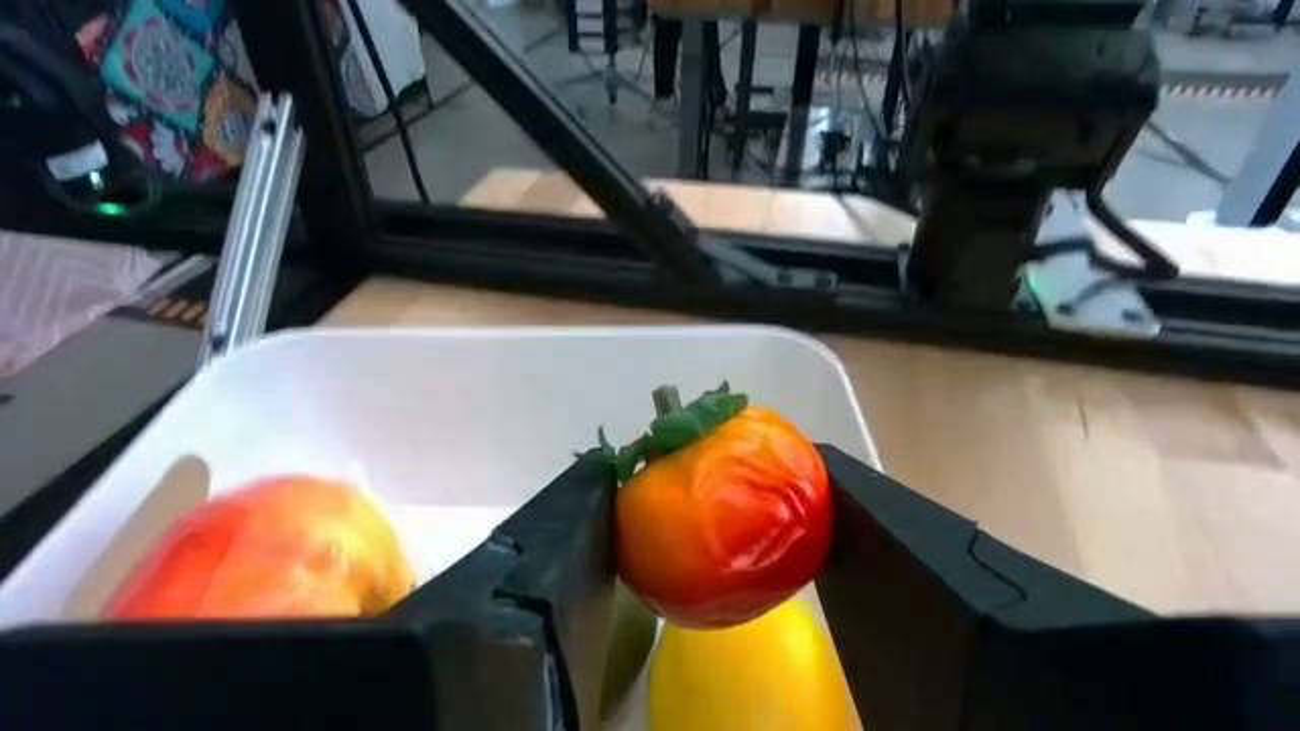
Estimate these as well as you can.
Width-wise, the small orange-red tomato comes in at 32 mm.
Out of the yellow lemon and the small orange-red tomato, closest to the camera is the small orange-red tomato.
